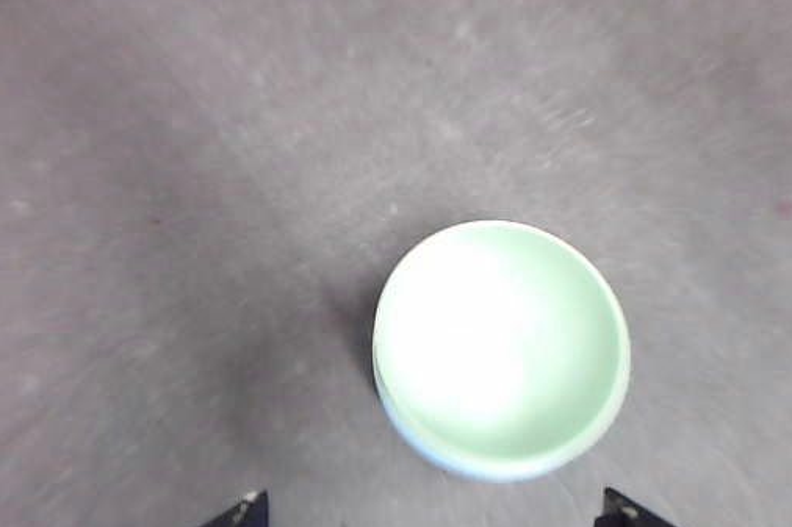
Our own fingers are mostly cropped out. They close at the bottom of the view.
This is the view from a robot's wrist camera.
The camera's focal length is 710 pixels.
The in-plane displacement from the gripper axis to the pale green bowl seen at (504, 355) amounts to 4.6 centimeters right and 8.0 centimeters down.
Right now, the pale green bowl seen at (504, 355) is 33.3 centimeters from the gripper tips.
